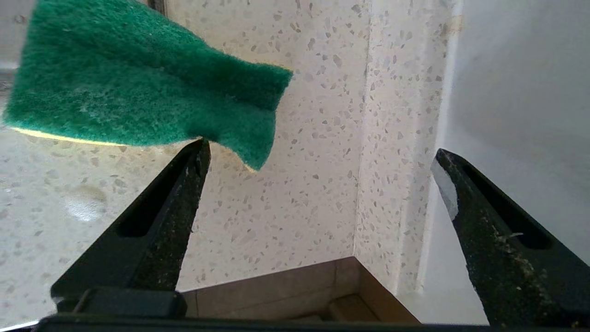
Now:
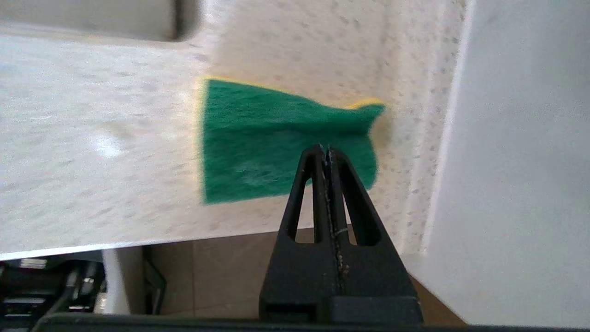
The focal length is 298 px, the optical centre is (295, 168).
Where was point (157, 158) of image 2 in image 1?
hidden
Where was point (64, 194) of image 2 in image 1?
[37, 266]
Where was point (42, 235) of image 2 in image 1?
[15, 310]
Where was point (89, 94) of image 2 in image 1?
[55, 162]
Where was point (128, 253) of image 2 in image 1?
hidden
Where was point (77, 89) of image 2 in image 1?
[42, 158]
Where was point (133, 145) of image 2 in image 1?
[108, 208]
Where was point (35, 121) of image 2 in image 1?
out of view
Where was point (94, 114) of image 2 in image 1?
[62, 181]
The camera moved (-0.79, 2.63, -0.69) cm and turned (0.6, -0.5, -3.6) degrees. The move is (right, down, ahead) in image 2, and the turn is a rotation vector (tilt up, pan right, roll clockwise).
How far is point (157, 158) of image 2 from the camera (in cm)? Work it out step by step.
Match in image 1: hidden, so can't triangulate
Depth by eye: about 15.3 cm
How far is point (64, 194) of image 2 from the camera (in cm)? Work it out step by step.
Match in image 1: (37, 266)
Lens distortion: small
With the camera's turn undone = (37, 266) rotated by (-0.6, 0.5, 3.6) degrees = (35, 252)
Shift in y = 252 - 194 = 58 px
Pixels from centre = 252 - 168 = 84 px
Depth = (focal length * move down - pixels from centre * move ahead) / shift = (298 * 2.63 - 84 * (-0.69)) / 58 = (783.74 - (-57.96)) / 58 = 841.7 / 58 = 14.5 cm
